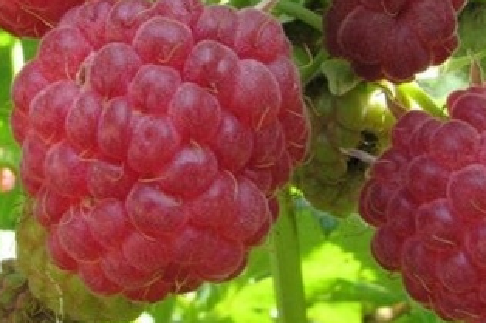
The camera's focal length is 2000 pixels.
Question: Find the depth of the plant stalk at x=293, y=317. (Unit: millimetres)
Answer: Its depth is about 196 mm.

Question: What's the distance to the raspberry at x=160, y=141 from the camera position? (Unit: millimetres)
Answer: The camera is 146 mm from the raspberry at x=160, y=141.

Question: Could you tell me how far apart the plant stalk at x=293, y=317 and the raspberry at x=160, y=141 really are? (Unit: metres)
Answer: 0.055 m

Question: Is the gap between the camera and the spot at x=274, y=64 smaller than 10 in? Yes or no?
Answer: Yes.

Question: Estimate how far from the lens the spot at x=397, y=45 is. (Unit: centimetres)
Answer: That's 16.8 cm.

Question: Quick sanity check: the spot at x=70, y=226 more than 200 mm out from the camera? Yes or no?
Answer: No.

